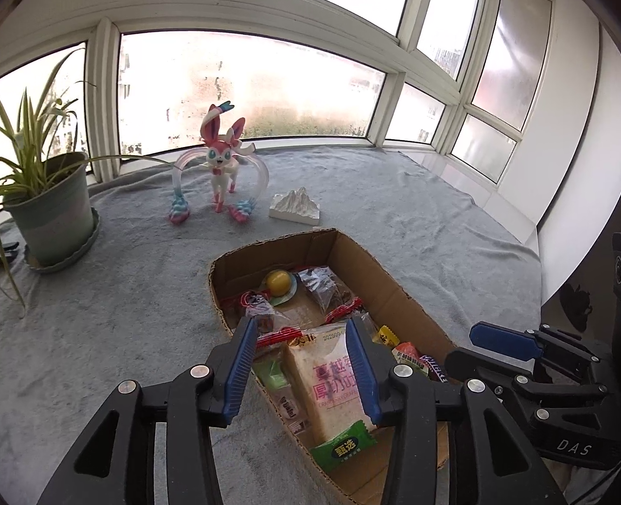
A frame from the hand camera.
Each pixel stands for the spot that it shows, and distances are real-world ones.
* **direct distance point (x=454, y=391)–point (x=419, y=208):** 57.9 centimeters
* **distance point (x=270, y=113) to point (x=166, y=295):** 53.8 centimeters
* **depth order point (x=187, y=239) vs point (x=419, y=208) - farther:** point (x=419, y=208)
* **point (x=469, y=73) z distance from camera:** 95.7 centimeters
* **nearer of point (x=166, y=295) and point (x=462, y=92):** point (x=166, y=295)
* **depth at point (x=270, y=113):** 59.1 centimeters
